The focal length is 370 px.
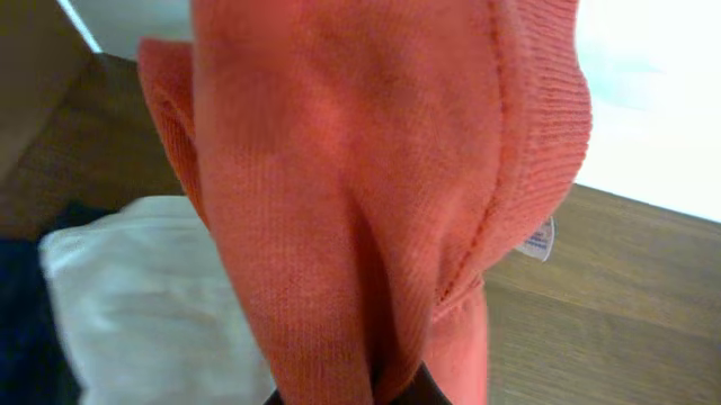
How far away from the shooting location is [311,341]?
0.07 meters

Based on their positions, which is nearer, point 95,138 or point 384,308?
point 384,308

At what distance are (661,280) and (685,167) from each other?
13.1cm

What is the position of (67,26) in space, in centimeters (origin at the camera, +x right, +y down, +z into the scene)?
(-32.3, -19.3, 39.5)

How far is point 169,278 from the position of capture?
13.26 inches

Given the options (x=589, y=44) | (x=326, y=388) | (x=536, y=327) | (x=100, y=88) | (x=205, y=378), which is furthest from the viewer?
(x=100, y=88)

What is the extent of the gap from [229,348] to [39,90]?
0.34 m

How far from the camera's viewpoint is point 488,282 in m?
0.38

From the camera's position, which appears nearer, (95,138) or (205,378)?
(205,378)

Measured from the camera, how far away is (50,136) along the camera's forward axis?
15.11 inches

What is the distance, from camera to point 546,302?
1.257 ft

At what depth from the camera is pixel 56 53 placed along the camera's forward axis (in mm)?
393

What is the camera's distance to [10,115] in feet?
1.21

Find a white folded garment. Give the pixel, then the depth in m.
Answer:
(148, 294), 0.328 m

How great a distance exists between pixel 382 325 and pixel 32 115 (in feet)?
1.58

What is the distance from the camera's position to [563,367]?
0.36 m

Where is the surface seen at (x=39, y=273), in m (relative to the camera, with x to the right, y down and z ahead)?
(-0.291, 0.064, 0.327)

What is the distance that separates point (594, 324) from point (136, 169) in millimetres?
508

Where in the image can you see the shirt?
(372,192)
